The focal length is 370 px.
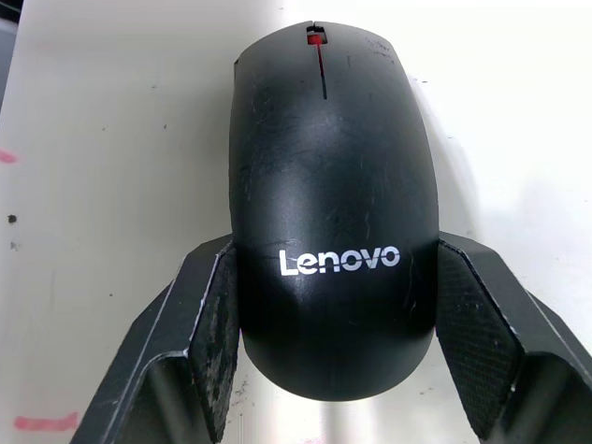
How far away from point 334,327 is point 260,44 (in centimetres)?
8.4

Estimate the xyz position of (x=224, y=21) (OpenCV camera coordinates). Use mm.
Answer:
(-28, -79, 139)

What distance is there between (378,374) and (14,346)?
0.12 meters

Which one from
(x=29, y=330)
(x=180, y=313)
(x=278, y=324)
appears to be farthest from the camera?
(x=29, y=330)

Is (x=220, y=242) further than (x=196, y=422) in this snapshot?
Yes

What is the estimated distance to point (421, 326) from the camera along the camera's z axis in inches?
3.33

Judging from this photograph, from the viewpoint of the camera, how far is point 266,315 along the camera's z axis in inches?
3.23

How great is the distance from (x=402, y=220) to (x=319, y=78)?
0.138 ft

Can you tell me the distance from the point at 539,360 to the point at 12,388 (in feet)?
0.47

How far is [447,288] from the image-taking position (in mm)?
80

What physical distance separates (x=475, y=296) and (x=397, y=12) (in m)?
0.12

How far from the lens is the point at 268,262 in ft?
0.27

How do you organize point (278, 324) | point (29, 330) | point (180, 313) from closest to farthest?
point (180, 313) < point (278, 324) < point (29, 330)

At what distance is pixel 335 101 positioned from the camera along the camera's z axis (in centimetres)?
8.9

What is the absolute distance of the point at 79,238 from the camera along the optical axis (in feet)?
0.40

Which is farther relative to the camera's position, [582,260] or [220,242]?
[582,260]

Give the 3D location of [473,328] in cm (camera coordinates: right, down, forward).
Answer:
(3.3, 2.0, 6.8)

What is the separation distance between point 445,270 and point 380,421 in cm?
6.1

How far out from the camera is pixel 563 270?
0.410 feet

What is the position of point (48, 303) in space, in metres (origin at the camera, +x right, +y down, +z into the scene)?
(-0.083, 0.027, 0.118)

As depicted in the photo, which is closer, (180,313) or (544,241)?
(180,313)

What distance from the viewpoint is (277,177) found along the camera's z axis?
0.277 feet

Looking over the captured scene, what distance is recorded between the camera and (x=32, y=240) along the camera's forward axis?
0.400ft
